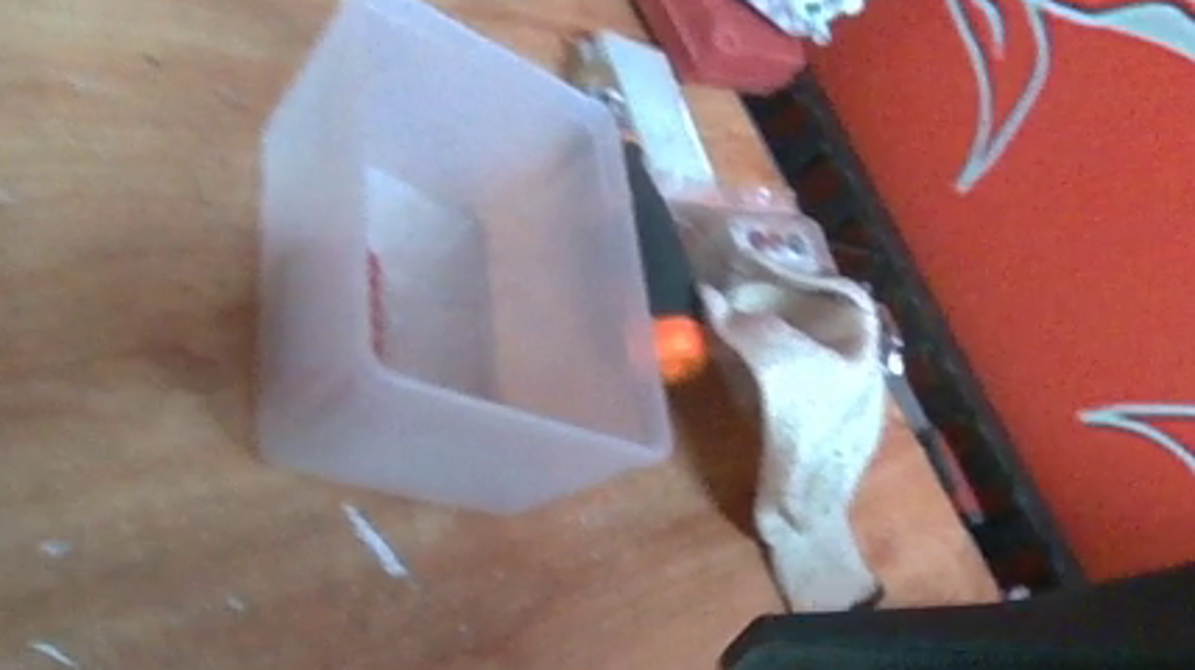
The camera is separated from the translucent plastic tub at x=453, y=316 by 16 inches.
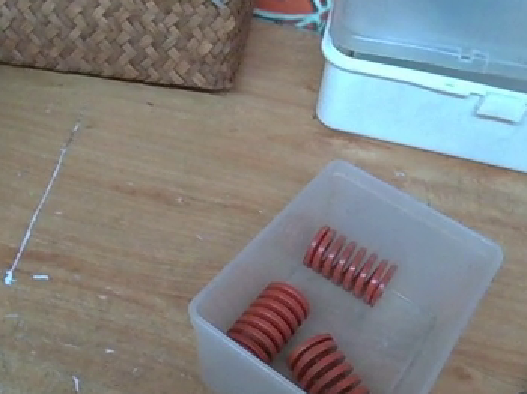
The camera is separated from the plastic bin at x=398, y=340 by 14 inches.
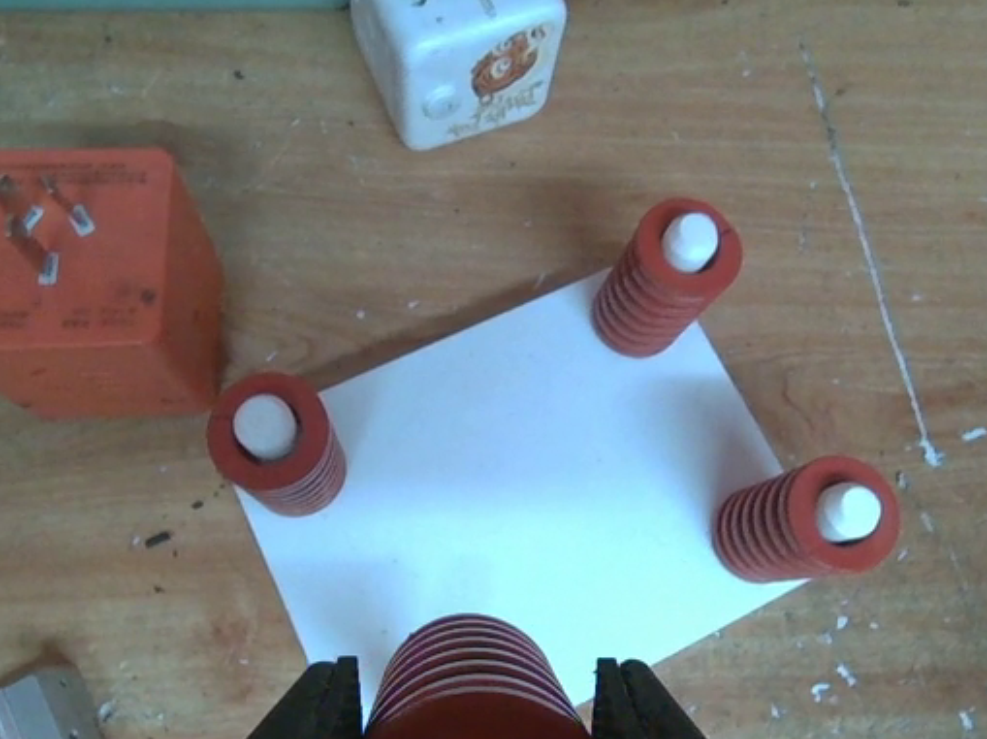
The camera is separated from the white peg at x=846, y=511 by 7 inches.
